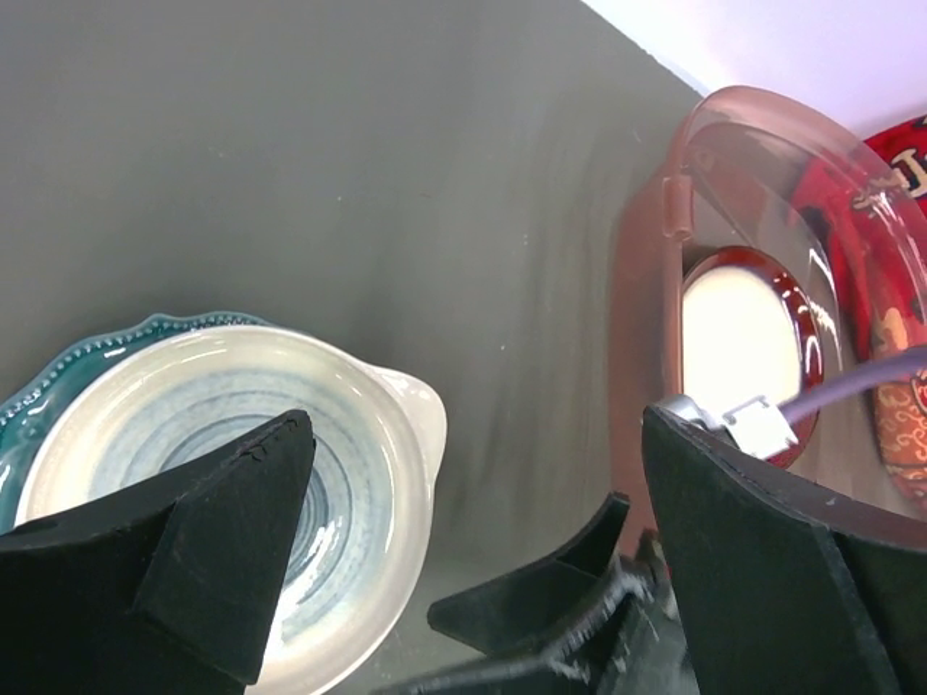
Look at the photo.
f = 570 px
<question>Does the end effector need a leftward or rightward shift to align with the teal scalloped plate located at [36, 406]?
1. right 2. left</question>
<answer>2</answer>
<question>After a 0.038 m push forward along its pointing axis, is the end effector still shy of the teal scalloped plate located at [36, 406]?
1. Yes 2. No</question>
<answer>1</answer>
